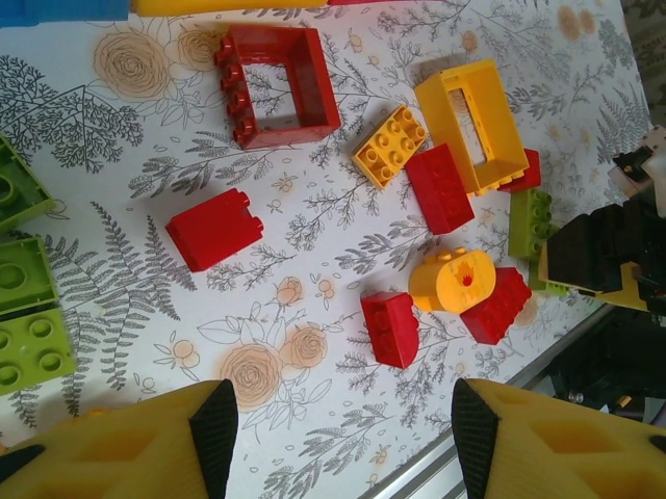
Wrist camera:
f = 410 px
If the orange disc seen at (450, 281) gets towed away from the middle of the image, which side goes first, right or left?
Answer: right
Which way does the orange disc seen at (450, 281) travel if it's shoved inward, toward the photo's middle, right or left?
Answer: left
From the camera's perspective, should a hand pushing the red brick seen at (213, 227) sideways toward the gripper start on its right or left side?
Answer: left
